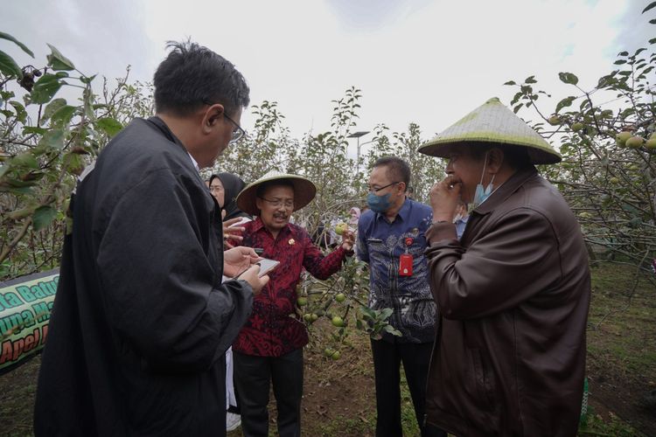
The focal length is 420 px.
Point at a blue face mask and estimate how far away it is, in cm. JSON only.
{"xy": [482, 190], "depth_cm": 118.1}
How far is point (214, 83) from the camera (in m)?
0.988
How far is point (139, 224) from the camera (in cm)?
79.3
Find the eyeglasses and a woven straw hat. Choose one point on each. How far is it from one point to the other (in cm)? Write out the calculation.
Eyeglasses: at (236, 128), depth ≈ 106.7 cm
Woven straw hat: at (492, 132), depth ≈ 113.4 cm
Difference in the image plane ≈ 68.2 cm
Depth difference = 113.4 - 106.7 = 6.7 cm
Straight-line distance = sqrt(difference in the image plane^2 + depth difference^2) = sqrt(68.2^2 + 6.7^2) = 68.5 cm
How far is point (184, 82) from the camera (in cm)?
97.3
